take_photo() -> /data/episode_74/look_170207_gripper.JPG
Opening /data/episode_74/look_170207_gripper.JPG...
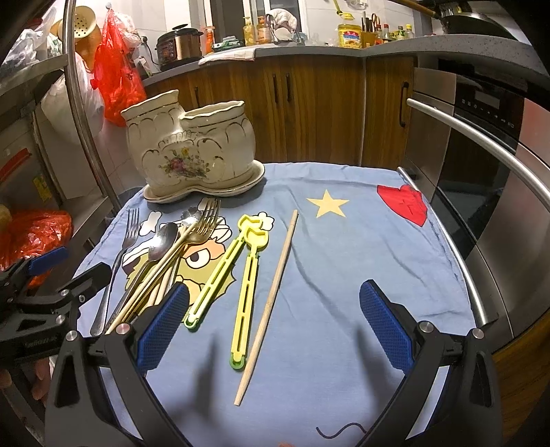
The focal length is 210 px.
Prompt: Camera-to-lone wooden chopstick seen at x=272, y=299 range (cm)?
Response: 16

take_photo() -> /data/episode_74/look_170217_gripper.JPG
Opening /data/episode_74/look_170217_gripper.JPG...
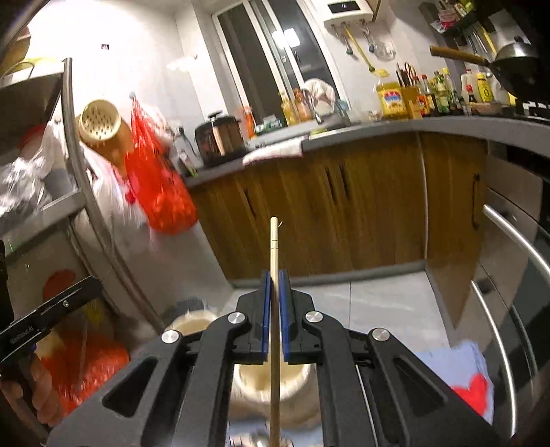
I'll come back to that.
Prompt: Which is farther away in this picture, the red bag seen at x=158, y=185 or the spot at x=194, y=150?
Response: spot at x=194, y=150

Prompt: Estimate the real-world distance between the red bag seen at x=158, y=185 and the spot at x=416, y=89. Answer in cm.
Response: 142

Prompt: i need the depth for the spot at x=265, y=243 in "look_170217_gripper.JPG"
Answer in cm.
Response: 113

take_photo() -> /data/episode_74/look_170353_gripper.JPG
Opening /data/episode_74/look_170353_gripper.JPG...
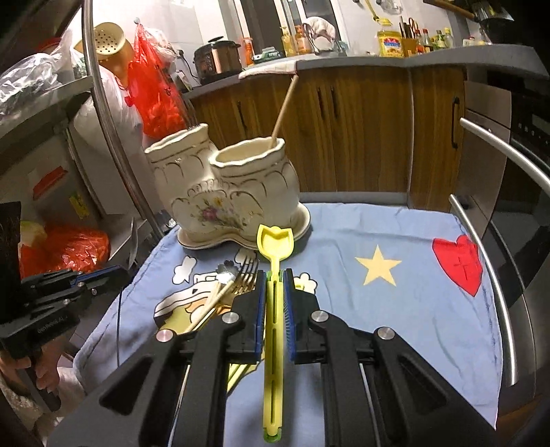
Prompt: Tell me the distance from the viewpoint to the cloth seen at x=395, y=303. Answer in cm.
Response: 16

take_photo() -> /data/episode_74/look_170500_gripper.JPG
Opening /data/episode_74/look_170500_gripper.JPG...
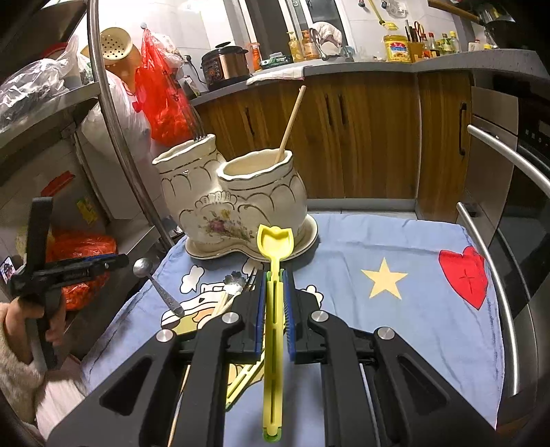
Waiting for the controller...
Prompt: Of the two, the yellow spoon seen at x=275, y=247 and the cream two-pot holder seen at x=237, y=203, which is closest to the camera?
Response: yellow spoon

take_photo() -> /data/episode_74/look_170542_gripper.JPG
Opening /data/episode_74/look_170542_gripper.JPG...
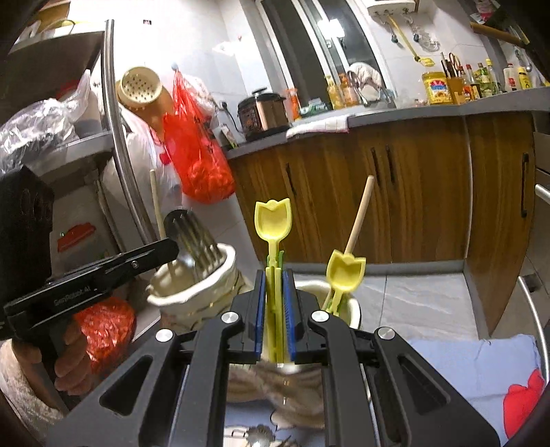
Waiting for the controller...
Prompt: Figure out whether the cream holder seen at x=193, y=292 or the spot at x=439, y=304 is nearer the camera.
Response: cream holder seen at x=193, y=292

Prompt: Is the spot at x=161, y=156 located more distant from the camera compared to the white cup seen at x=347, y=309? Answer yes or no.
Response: Yes

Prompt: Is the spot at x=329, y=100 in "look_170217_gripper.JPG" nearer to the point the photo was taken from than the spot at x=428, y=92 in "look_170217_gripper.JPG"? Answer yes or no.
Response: No

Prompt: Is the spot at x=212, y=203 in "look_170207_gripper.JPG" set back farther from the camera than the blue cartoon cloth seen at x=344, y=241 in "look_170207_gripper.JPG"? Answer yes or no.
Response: Yes

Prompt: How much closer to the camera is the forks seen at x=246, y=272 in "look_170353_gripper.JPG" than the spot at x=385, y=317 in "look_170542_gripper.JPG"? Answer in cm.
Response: 51

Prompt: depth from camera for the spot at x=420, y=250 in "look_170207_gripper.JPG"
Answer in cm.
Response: 18

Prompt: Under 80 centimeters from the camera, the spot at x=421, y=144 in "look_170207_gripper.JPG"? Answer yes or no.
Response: Yes

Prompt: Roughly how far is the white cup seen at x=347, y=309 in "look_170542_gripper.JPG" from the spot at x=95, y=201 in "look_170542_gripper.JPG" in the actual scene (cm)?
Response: 81

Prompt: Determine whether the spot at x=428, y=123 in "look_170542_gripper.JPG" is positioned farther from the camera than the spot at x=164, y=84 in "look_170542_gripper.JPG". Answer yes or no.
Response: No

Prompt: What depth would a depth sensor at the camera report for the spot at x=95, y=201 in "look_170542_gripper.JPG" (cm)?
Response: 55

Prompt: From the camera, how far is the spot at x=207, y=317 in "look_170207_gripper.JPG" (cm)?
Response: 15

